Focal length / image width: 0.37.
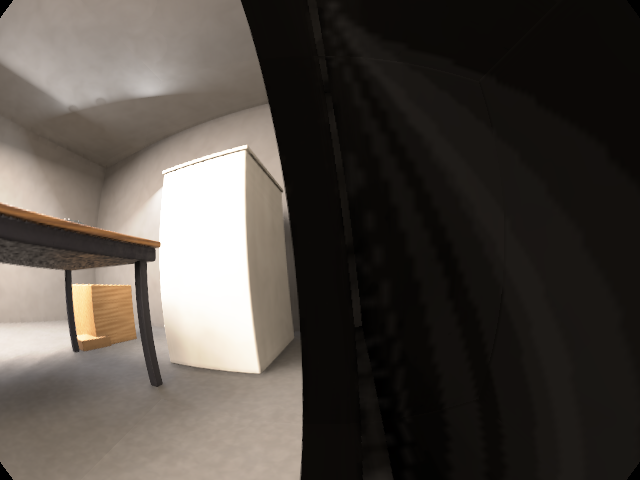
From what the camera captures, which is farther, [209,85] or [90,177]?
[90,177]

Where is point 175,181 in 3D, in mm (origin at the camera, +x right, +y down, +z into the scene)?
(-1087, -440, 1498)

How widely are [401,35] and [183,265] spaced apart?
5.345 ft

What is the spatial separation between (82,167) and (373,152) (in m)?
5.294

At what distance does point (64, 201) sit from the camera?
2307mm

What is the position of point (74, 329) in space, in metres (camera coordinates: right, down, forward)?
(-2.092, 0.763, 1.097)

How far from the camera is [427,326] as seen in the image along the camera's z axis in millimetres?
213

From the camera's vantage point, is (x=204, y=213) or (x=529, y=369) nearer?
(x=529, y=369)

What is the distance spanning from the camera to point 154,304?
268.7 centimetres

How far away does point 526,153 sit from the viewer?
61 mm

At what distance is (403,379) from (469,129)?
0.381 meters

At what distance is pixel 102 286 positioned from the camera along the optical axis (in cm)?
154.8

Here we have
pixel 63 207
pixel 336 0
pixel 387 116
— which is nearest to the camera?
pixel 387 116

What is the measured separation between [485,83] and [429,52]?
6.7 cm

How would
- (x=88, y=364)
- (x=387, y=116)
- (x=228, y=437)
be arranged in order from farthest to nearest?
(x=88, y=364)
(x=228, y=437)
(x=387, y=116)

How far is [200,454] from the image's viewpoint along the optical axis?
463mm

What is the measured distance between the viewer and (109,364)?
3.410 feet

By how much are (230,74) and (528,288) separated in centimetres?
317.4

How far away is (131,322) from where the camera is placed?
1837 millimetres

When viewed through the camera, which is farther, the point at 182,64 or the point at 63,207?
the point at 63,207

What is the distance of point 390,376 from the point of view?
1.565 feet

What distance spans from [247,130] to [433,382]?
3323 millimetres

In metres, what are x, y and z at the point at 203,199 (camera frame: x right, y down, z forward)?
(-0.786, -0.273, 1.436)
